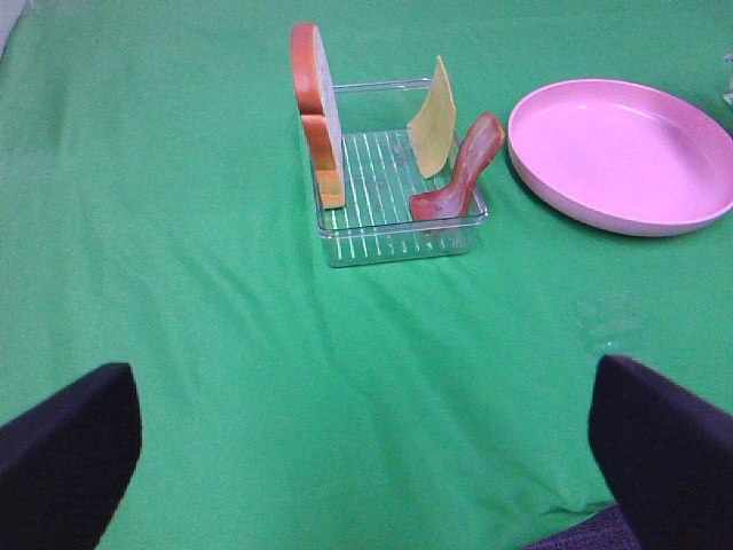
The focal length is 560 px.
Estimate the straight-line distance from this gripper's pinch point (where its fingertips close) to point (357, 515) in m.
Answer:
0.255

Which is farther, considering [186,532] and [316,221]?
[316,221]

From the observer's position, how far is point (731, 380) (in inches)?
15.93

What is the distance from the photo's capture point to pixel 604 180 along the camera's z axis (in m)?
0.529

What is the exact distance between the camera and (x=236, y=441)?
37.0 cm

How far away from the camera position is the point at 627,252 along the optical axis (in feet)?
1.574

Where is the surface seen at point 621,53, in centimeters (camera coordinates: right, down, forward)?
(30.7, -23.5, 68.1)

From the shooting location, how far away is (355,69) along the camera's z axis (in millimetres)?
654

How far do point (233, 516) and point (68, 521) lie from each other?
0.274 metres

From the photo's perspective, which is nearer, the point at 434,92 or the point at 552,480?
the point at 552,480

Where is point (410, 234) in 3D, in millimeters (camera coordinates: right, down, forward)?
(38, -13, 459)

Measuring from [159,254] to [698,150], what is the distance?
19.85 inches

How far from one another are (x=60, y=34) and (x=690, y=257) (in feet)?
2.379

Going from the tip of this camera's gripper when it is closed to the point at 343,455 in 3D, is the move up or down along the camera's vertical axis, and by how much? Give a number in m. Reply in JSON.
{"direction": "down", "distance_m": 0.100}

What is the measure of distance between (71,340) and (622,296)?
421mm

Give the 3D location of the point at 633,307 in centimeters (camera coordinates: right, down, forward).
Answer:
(21.0, 4.5, 44.4)

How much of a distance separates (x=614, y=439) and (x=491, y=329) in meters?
0.321

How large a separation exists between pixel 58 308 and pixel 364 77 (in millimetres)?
395

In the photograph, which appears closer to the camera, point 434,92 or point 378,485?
point 378,485

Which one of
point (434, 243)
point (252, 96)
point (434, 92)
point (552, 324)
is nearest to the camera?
point (552, 324)

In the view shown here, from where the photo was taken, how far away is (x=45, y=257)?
468 mm

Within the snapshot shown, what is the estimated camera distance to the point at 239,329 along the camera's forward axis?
1.394ft

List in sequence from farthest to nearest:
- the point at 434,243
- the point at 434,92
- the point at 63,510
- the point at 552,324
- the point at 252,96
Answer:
1. the point at 252,96
2. the point at 434,92
3. the point at 434,243
4. the point at 552,324
5. the point at 63,510

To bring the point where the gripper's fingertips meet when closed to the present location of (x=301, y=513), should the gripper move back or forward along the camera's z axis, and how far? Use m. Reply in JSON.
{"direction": "forward", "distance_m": 0.221}

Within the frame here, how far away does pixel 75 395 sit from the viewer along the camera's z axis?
0.325ft

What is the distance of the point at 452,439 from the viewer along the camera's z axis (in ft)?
1.222

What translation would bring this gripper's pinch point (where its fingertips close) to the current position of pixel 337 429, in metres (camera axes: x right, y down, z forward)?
(-0.018, 0.087, 0.255)
